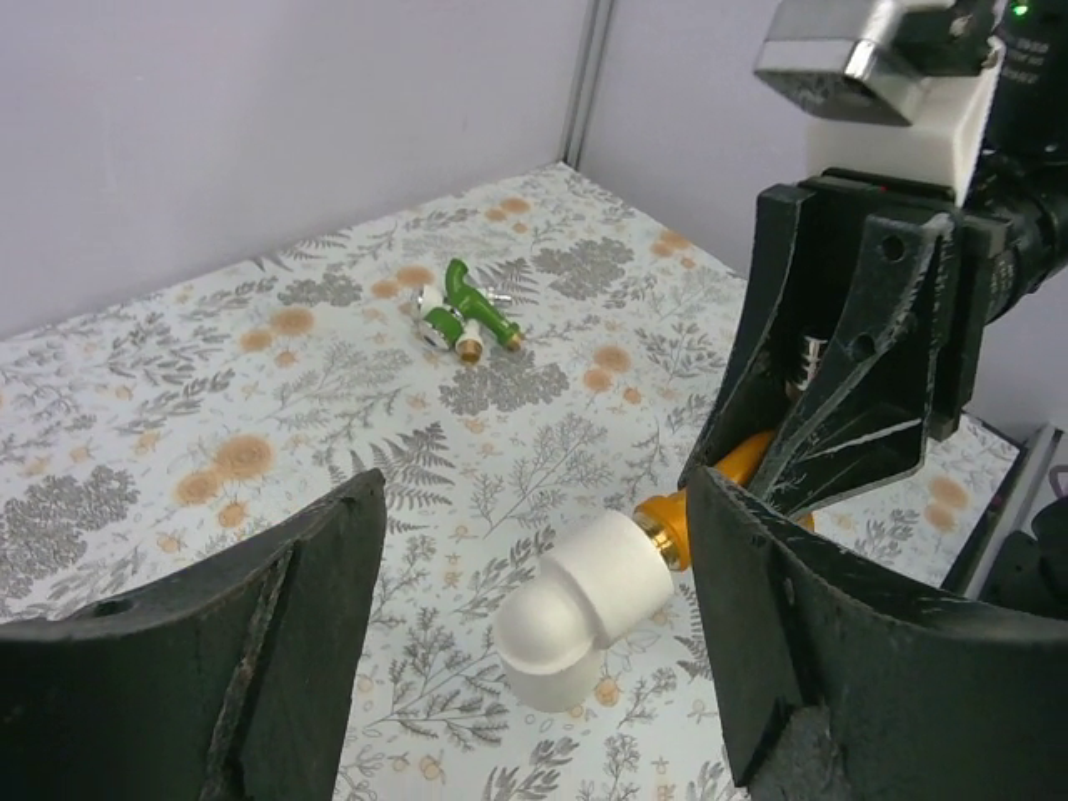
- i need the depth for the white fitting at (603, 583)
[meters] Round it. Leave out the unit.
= 0.20
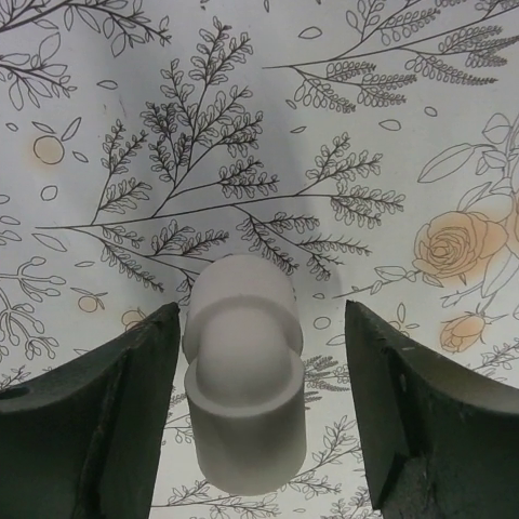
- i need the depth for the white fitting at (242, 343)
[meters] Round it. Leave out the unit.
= 0.11
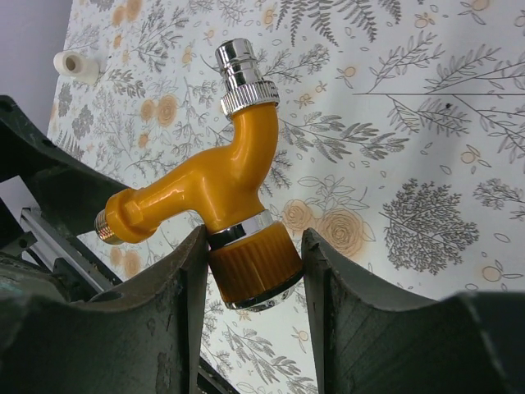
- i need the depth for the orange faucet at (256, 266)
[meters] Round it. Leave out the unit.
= 0.13
